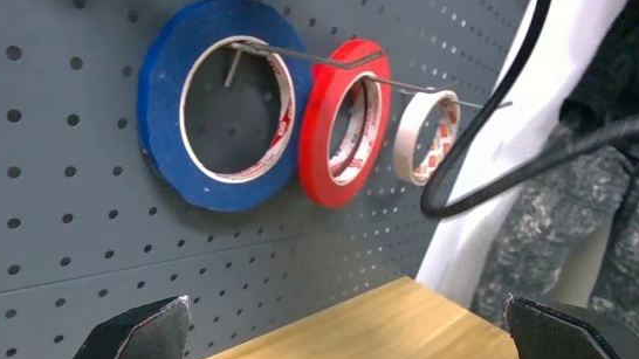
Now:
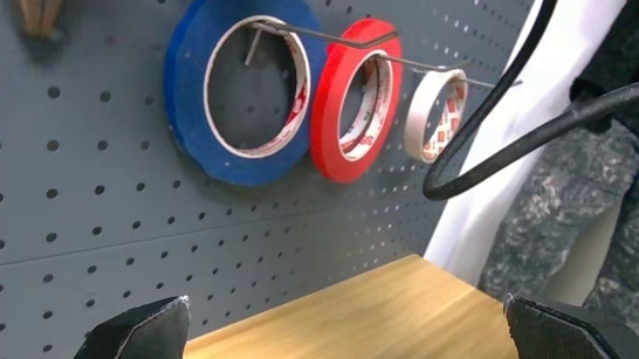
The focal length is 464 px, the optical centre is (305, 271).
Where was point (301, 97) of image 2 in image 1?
[285, 120]
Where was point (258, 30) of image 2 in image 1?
[237, 51]
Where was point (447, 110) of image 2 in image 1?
[439, 135]
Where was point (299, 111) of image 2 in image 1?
[283, 134]
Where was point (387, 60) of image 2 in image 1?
[376, 81]
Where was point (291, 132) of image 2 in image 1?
[276, 156]
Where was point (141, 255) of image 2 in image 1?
[114, 286]
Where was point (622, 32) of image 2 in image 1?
[606, 54]
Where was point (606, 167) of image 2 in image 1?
[596, 186]
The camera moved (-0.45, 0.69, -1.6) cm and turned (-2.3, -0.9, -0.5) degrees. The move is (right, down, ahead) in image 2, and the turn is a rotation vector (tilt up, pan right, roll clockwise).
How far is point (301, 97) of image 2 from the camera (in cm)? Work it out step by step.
Same point in image 1: (285, 120)
Lens distortion: small
With the camera's turn undone = (285, 120) rotated by (2.3, 0.9, 0.5) degrees = (293, 99)
Shift in x = 293 − 301 = -8 px, too small to triangulate
Estimated depth ≈ 30.7 cm
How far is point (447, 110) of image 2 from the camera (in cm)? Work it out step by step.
Same point in image 1: (439, 135)
Lens distortion: small
With the camera's turn undone = (439, 135) rotated by (2.3, 0.9, 0.5) degrees = (450, 115)
Shift in y = 115 − 110 = 5 px, too small to triangulate
Estimated depth ≈ 47.2 cm
